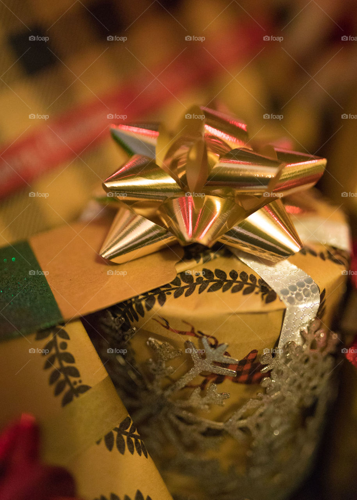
So how far away from us is the gold gift bow seen at column 204, row 190 in this picture in cm? Number only.
14.5
The surface at column 238, row 337 is how far from the camera in cm? Number only.
13.9
Length of the straight line joining the gold gift bow seen at column 204, row 190 and the surface at column 163, row 230 in cm? Number only.
1.9
Need depth of the surface at column 190, row 24 from the camera. Use cm. Number only.
16.8
What's the camera's distance to the surface at column 163, row 230 in cm? Number only.
14.2
